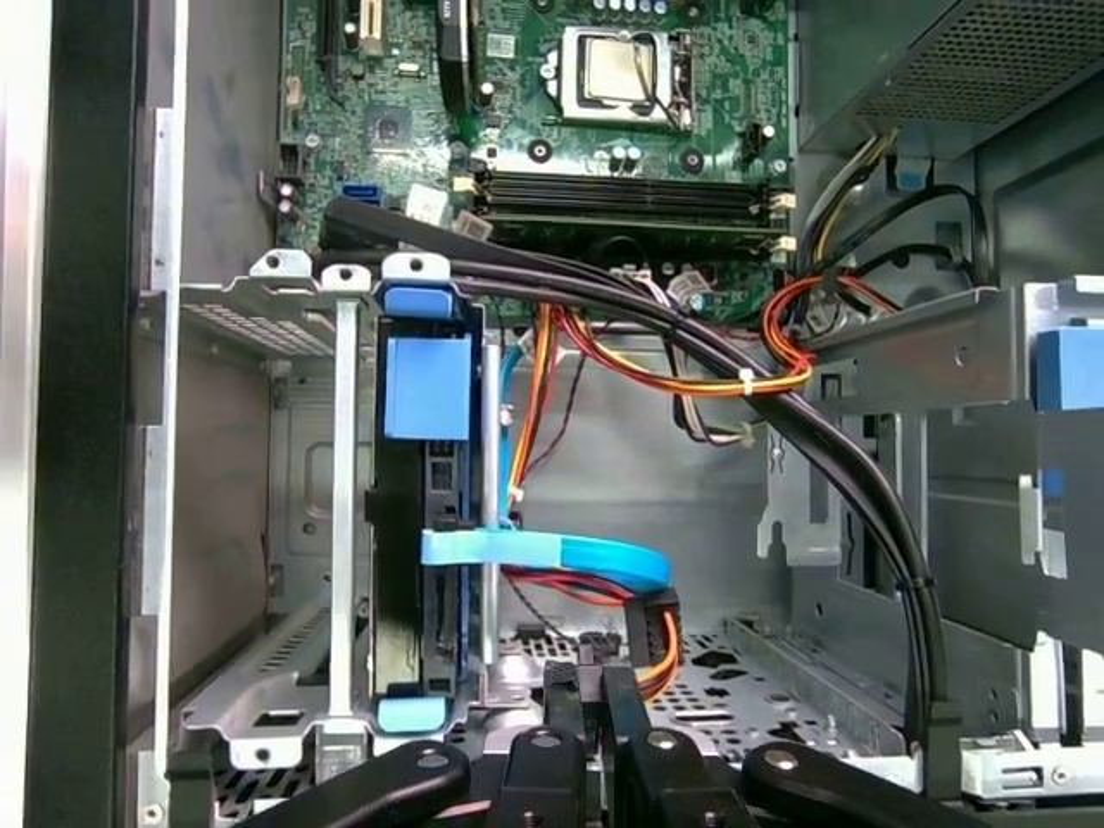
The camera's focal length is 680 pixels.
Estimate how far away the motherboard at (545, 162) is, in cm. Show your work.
Actual size: about 24.1 cm
Endpoints: (282, 162), (789, 162)
Apparent size = 789 - 282 = 507 px
Depth = focal length * actual size / apparent size = 680 * 24.1 / 507 = 32.3 cm
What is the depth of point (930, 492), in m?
0.230
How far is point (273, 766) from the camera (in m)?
0.166
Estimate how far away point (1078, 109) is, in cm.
29.5
